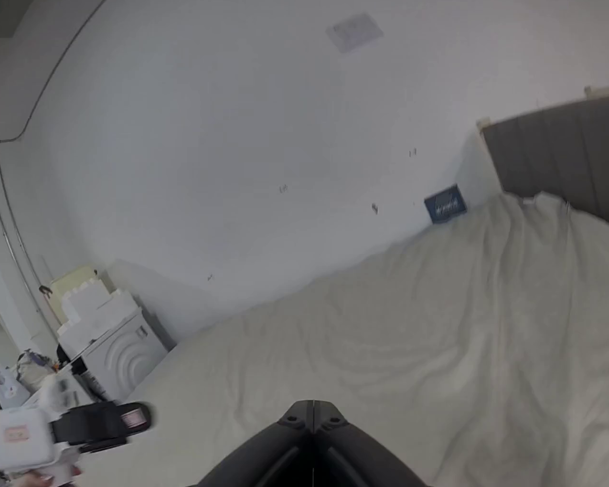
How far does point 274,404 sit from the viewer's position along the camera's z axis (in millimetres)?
526

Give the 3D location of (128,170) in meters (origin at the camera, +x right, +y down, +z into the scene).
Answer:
(-1.102, -0.499, 1.465)

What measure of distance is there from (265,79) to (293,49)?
199 mm

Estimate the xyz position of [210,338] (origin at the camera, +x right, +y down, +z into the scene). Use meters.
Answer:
(-0.482, 0.469, 1.260)

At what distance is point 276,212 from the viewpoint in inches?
52.62

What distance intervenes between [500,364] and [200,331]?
155.0 cm

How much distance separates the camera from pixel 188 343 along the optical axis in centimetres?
141.1

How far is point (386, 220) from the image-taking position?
1229mm

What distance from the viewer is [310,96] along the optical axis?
3.810 feet

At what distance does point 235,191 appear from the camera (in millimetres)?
1355

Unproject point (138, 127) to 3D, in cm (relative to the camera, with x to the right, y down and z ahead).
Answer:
(-99.6, -73.9, 137.7)

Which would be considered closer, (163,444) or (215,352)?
(163,444)

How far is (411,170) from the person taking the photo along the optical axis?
3.769ft

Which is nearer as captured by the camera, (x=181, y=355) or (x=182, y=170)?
(x=181, y=355)

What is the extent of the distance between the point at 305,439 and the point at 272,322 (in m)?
0.993

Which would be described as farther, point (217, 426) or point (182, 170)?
point (182, 170)

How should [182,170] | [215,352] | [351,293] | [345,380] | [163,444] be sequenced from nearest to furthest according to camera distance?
[345,380] < [163,444] < [351,293] < [215,352] < [182,170]

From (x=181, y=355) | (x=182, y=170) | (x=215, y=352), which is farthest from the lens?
(x=182, y=170)

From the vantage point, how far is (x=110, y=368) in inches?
45.97

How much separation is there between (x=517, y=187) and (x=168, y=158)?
167.4 centimetres

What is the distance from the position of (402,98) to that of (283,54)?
0.597 m

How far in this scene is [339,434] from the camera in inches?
2.79

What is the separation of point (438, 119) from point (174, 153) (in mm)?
1346
